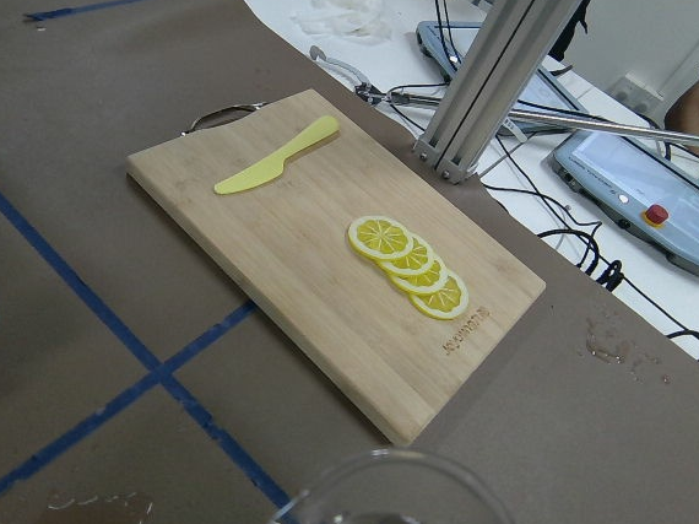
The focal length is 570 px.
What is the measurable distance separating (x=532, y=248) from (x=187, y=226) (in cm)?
35.6

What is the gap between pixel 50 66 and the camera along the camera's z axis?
1.787ft

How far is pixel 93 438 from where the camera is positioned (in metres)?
0.35

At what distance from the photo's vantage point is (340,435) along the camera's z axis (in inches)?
15.93

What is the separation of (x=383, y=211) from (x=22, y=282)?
0.31m

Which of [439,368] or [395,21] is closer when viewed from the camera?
[439,368]

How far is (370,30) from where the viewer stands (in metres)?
0.99

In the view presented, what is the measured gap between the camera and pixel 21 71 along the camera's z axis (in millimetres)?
528

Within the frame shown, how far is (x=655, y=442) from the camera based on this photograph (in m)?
0.49

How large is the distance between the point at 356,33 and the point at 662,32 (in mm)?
1649

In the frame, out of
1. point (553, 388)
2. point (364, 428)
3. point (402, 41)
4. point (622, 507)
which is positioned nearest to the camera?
point (364, 428)

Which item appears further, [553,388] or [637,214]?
[637,214]

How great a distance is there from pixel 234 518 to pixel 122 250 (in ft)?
0.71

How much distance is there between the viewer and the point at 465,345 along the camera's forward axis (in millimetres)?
469

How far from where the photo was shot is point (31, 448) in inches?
13.22

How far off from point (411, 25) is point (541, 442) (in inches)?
33.85

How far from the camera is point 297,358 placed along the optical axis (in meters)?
0.43

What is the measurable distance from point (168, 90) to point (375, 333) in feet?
1.11

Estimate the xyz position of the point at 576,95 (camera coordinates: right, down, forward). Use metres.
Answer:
(0.437, -0.320, 1.090)

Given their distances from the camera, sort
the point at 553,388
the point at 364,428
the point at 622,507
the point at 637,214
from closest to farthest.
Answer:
the point at 364,428, the point at 622,507, the point at 553,388, the point at 637,214

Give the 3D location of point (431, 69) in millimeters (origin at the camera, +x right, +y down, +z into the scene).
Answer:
(143, -338, 992)

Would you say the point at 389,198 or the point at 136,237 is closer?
the point at 136,237

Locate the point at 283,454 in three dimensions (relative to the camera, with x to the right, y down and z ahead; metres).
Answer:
(-0.044, 0.130, 0.383)
